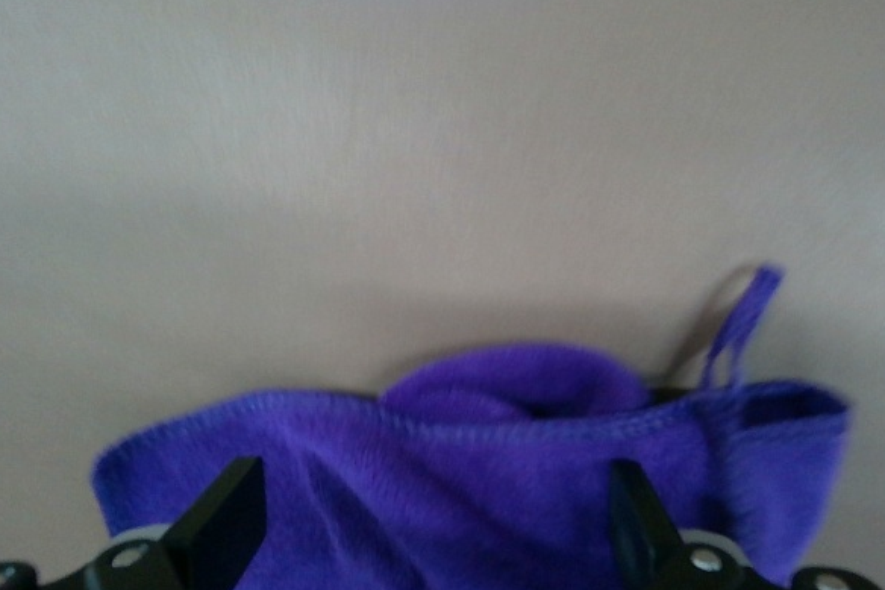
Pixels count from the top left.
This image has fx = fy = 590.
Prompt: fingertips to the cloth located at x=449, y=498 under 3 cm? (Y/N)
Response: Y

